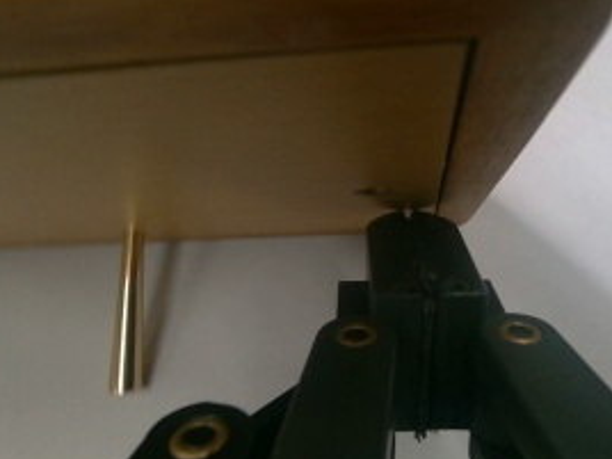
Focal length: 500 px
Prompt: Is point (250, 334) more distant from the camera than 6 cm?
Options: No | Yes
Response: Yes

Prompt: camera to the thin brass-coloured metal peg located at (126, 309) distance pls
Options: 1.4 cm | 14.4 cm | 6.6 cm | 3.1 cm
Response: 14.4 cm

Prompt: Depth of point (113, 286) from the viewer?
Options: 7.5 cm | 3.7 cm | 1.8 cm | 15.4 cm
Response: 15.4 cm

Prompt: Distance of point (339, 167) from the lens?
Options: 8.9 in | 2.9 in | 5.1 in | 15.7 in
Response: 2.9 in

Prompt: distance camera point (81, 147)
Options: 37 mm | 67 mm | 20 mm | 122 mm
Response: 67 mm

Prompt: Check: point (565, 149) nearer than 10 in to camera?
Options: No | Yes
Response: Yes

